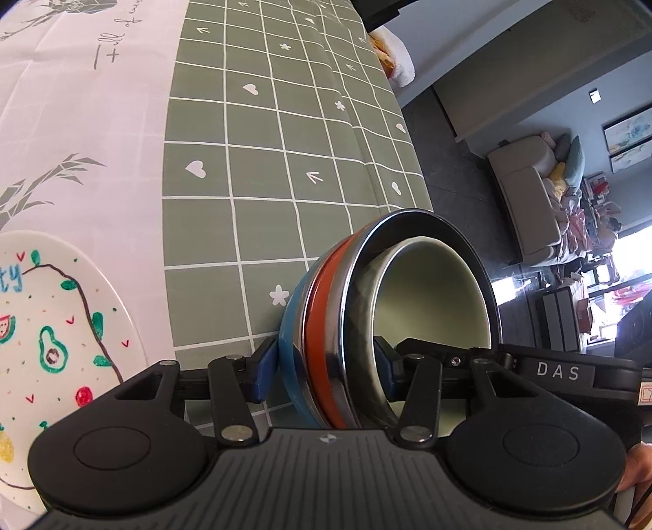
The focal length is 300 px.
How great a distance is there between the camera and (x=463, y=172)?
2015 mm

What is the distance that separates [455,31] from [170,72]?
1.32 m

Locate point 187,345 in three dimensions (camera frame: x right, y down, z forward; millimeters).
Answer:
(-80, 42, 158)

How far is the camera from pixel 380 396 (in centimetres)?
10.4

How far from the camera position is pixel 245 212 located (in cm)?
20.2

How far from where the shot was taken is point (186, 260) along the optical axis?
0.17 metres

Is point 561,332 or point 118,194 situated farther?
point 561,332

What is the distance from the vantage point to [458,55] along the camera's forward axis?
104.0 centimetres

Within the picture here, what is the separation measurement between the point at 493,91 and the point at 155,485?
2602 millimetres

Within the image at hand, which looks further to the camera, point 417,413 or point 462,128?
point 462,128

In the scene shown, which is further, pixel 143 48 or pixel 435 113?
pixel 435 113

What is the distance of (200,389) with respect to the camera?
9.1cm

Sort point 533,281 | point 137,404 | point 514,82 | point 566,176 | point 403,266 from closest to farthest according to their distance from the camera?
1. point 137,404
2. point 403,266
3. point 514,82
4. point 566,176
5. point 533,281

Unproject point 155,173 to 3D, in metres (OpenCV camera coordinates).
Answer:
(-0.113, -0.065, 0.171)

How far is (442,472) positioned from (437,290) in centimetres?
13.6

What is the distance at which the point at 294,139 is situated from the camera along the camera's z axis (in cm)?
24.4

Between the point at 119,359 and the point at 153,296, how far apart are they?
0.05 metres

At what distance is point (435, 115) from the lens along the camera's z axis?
6.803 feet

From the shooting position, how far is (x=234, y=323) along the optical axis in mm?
177

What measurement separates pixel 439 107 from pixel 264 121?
2.55 meters

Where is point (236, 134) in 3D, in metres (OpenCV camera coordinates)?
(-0.071, -0.108, 0.214)

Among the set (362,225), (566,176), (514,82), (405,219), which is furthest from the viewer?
(566,176)

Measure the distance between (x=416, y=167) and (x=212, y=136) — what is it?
0.24 meters
